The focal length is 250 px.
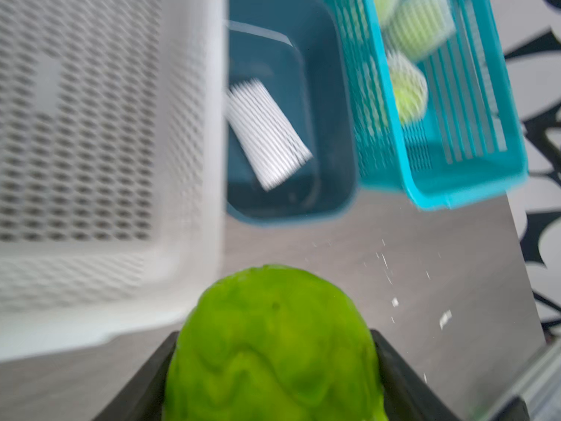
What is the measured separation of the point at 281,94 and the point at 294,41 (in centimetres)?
7.1

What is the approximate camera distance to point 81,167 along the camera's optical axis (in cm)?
21.0

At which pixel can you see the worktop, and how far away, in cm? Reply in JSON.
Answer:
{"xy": [407, 261], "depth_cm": 38.4}

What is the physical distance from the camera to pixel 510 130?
364 mm

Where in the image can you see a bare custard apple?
(272, 368)

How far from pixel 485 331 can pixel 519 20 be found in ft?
1.857

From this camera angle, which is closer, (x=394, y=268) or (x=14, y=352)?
(x=14, y=352)

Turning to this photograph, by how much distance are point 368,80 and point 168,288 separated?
26.5cm

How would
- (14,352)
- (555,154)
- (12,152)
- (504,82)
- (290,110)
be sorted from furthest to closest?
(555,154)
(504,82)
(290,110)
(12,152)
(14,352)

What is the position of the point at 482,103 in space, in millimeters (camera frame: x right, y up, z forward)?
(300, 151, 383)

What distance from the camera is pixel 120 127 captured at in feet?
0.744

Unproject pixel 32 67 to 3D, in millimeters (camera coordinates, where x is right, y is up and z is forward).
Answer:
(-213, 115, 200)

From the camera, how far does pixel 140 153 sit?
9.12 inches

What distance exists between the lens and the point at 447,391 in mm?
390

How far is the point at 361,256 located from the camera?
0.346m

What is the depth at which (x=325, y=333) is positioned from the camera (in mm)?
65

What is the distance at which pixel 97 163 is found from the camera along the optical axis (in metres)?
0.216

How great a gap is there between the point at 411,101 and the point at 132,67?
0.317 meters

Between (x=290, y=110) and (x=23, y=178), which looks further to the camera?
(x=290, y=110)
